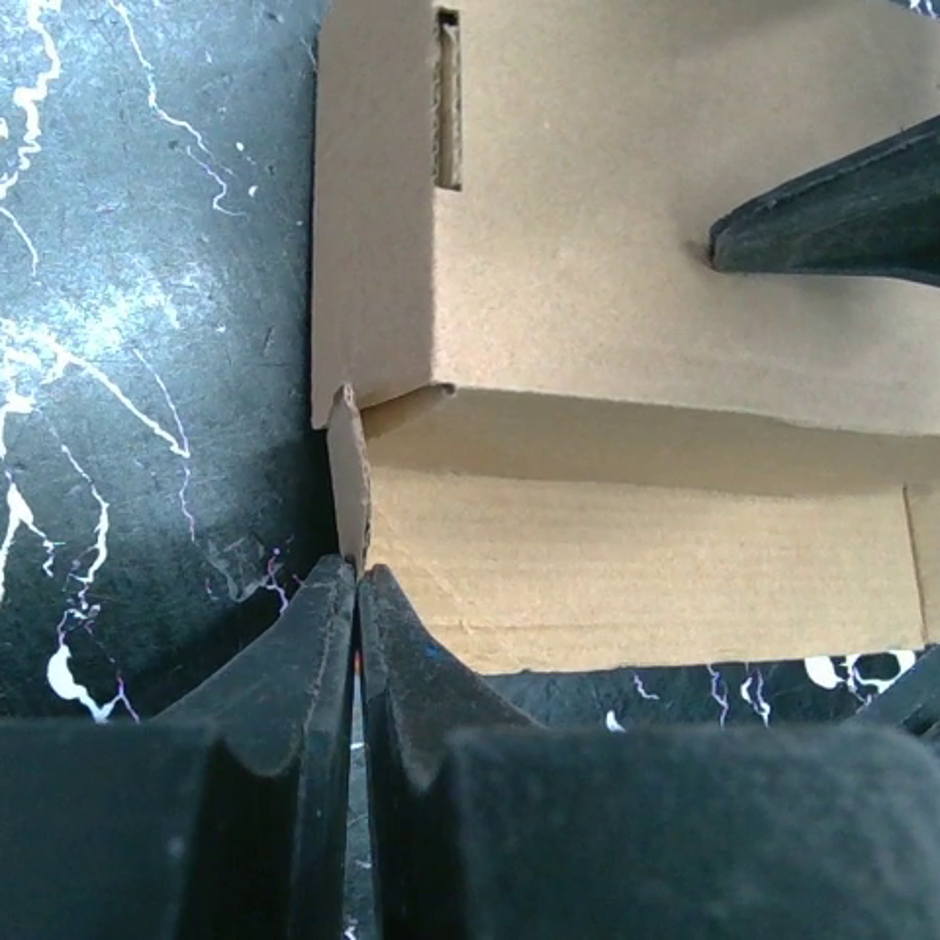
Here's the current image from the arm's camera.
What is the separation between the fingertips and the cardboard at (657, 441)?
6.5cm
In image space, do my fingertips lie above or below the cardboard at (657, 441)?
below
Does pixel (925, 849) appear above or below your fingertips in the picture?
below
